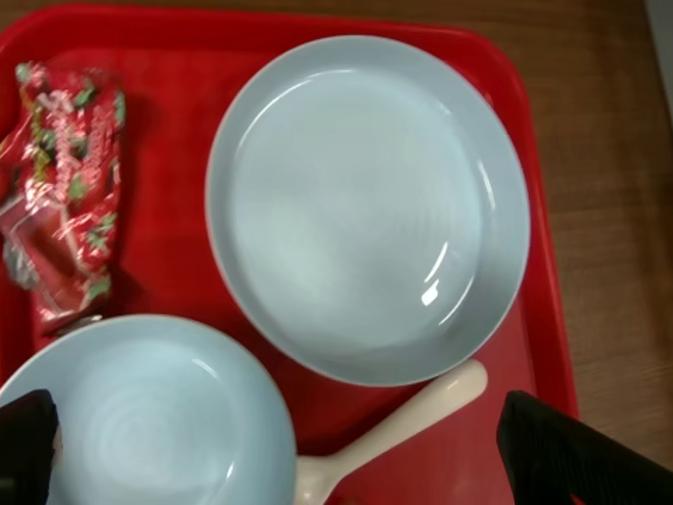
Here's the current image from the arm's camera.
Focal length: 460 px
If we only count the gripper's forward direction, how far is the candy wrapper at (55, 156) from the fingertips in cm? 12.9 centimeters.
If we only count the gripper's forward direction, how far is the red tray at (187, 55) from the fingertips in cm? 18.7 centimeters.
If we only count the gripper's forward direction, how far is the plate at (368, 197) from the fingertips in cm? 17.3 centimeters.
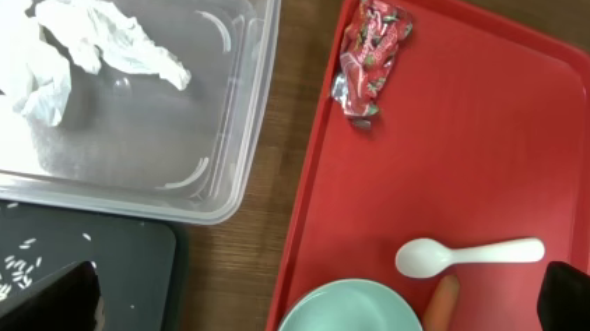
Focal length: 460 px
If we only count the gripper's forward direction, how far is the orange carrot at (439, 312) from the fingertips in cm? 19.7 centimeters.
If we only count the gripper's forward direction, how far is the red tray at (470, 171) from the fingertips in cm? 29.4 centimeters.
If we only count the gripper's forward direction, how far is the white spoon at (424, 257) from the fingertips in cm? 22.7 centimeters.
